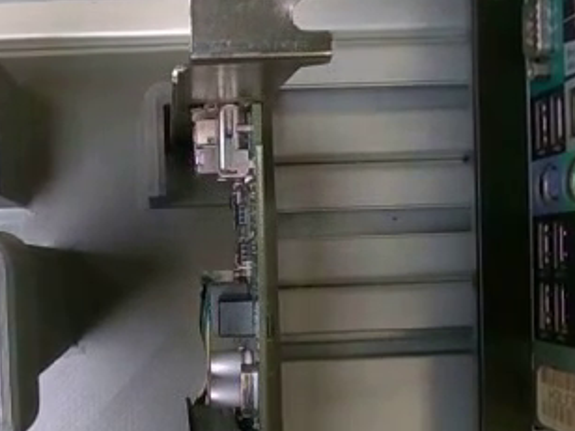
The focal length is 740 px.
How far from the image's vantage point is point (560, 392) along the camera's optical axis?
0.216m

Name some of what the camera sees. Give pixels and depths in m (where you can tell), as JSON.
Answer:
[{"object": "green board", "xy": [247, 250]}, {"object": "silver end bracket", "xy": [252, 17], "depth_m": 0.134}]

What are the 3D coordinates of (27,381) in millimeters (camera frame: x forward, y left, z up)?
(96, 36, -23)

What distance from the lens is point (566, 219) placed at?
0.216m

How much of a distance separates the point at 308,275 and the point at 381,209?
32 millimetres

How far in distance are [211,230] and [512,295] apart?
0.303 feet

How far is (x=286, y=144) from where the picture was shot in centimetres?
24.4

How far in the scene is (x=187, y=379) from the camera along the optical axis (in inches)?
8.98

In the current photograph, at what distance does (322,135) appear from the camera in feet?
0.807

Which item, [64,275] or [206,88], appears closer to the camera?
[206,88]

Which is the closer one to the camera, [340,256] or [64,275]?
[64,275]

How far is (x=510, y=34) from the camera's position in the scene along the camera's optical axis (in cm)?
23.5

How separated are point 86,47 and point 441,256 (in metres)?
0.133

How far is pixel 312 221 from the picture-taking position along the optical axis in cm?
24.4

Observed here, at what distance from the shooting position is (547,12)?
222mm

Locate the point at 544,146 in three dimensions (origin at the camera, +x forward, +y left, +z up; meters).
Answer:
(0.227, -0.072, 0.019)

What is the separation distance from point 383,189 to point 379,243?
0.058ft

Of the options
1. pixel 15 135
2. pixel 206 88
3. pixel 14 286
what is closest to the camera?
pixel 14 286
